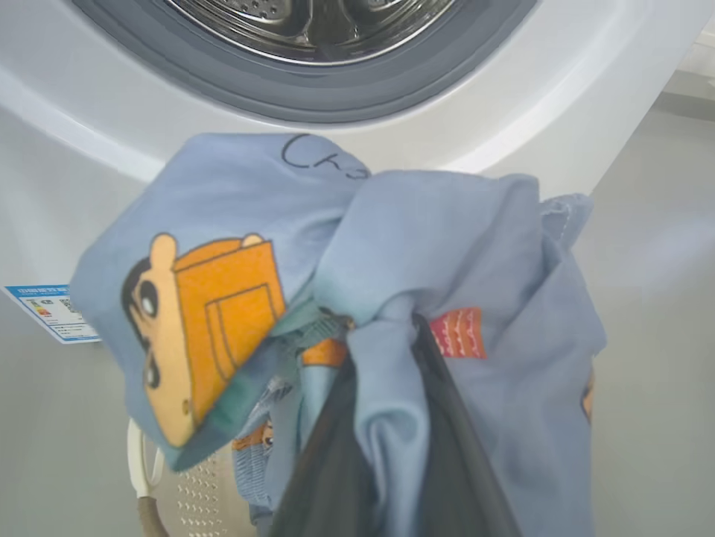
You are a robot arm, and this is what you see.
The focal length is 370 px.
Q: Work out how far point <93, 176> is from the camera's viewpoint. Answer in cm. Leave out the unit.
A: 27.7
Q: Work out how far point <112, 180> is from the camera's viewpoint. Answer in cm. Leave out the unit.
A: 28.2
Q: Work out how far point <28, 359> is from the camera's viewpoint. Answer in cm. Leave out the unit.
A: 45.2
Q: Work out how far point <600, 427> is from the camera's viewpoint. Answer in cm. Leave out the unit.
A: 45.0
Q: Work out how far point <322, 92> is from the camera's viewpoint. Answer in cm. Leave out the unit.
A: 28.0
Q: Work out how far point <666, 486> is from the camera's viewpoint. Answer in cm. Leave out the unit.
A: 40.9
